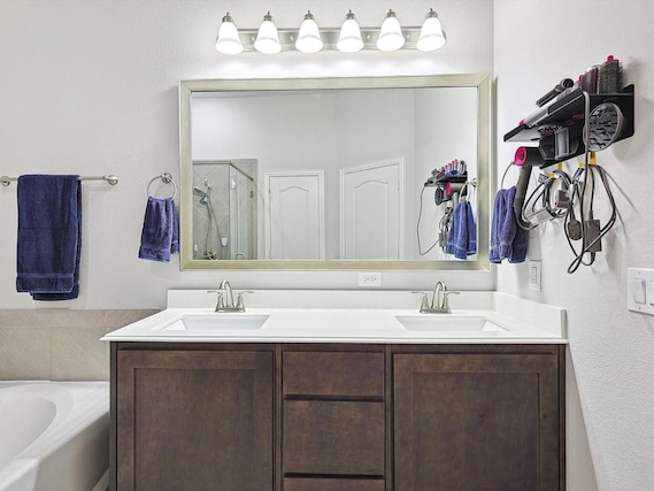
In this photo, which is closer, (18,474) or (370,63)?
(18,474)

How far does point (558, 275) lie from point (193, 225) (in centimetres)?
159

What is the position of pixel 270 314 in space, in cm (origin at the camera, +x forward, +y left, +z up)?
(192, 26, -31)

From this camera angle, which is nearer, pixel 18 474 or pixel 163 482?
pixel 18 474

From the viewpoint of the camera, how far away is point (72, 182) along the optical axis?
2002 mm

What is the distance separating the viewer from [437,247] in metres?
2.06

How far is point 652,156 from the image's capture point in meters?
1.05

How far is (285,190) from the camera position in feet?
6.76

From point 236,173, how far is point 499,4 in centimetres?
147

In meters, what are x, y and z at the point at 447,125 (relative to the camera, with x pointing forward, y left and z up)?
(2.07, -0.58, 0.58)

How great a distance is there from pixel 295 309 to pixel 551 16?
155cm

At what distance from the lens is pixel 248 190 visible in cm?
206

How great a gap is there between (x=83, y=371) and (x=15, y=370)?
339mm

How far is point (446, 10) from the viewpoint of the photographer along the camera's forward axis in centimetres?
209

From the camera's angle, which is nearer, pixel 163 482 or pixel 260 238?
pixel 163 482

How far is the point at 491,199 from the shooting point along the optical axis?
6.71ft

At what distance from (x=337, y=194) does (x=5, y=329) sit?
1.77 m

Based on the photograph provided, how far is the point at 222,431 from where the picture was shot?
148 cm

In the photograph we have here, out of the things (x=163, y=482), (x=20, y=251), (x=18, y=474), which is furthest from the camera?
(x=20, y=251)

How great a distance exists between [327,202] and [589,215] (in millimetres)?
1103

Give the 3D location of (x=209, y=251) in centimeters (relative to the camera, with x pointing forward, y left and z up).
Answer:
(208, 58, -3)

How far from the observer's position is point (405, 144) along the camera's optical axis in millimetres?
2051

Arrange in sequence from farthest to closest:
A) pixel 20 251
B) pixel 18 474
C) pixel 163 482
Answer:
pixel 20 251, pixel 163 482, pixel 18 474
